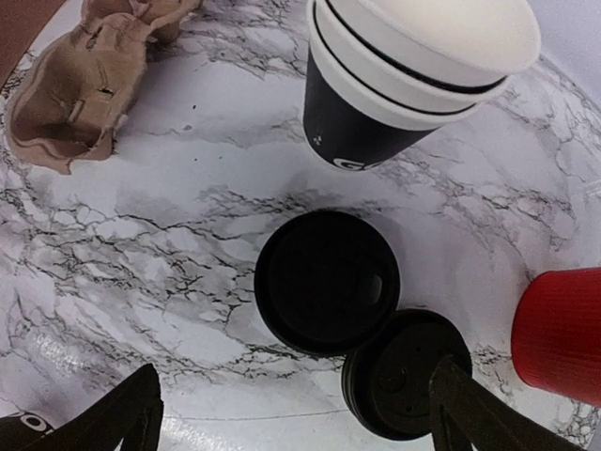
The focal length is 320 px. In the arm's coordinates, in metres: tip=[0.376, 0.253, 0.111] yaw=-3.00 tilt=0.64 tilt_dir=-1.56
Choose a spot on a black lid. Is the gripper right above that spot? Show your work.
Black lid: at (329, 279)
Going straight down, the gripper lands at: (280, 342)
Error right in the image ≈ 0.027 m
Error up in the image ≈ 0.036 m
Image right, in the arm's axes = (cos(yaw), sin(yaw)) = (cos(-3.00), sin(-3.00)) = (-0.990, -0.141)
Image up, in the arm's axes = (-sin(yaw), cos(yaw)) = (0.141, -0.990)
Move = error right * image right + error up * image up = 0.027 * (-0.990, -0.141) + 0.036 * (0.141, -0.990) = (-0.022, -0.039) m
New position = tip + move = (0.376, 0.253) + (-0.022, -0.039) = (0.354, 0.214) m
Distance to move = sqrt((-0.022)^2 + (-0.039)^2) = 0.045 m
Lined up (within 0.02 m)? 0.045 >= 0.02, so no
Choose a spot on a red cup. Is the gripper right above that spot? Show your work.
Red cup: at (556, 335)
Going straight down, the gripper lands at: (280, 342)
Error right in the image ≈ 0.191 m
Error up in the image ≈ -0.015 m, ignoring height (the point only appears above the landing spot because of the viewpoint)
Image right, in the arm's axes = (cos(yaw), sin(yaw)) = (cos(-3.00), sin(-3.00)) = (-0.990, -0.141)
Image up, in the arm's axes = (-sin(yaw), cos(yaw)) = (0.141, -0.990)
Move = error right * image right + error up * image up = 0.191 * (-0.990, -0.141) + (-0.015) * (0.141, -0.990) = (-0.191, -0.012) m
New position = tip + move = (0.376, 0.253) + (-0.191, -0.012) = (0.185, 0.241) m
Distance to move = sqrt((-0.191)^2 + (-0.012)^2) = 0.191 m
Lined up (within 0.02 m)? 0.191 >= 0.02, so no
